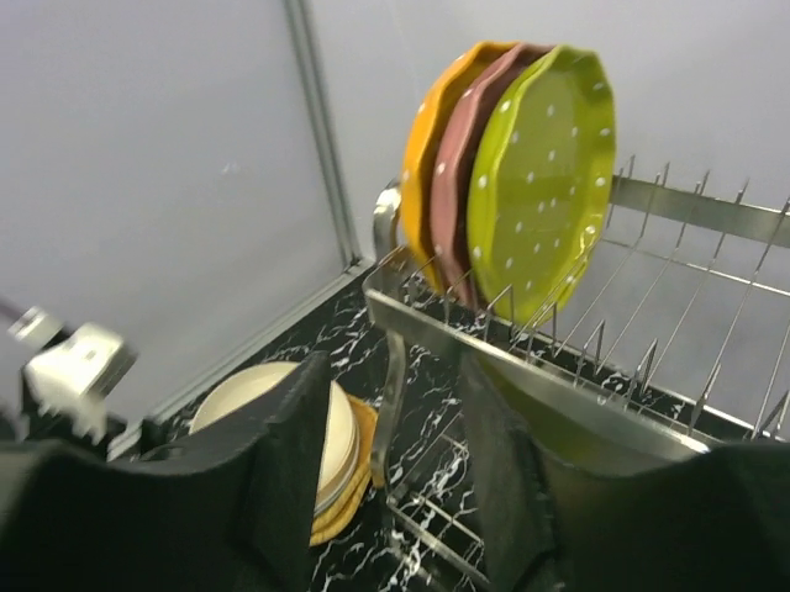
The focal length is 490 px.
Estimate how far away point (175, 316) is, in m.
0.79
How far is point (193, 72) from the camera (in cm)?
66.2
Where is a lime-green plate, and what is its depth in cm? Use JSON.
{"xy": [544, 160], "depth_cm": 34.0}
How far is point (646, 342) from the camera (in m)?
0.67
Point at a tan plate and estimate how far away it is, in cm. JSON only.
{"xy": [432, 117], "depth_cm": 29.8}
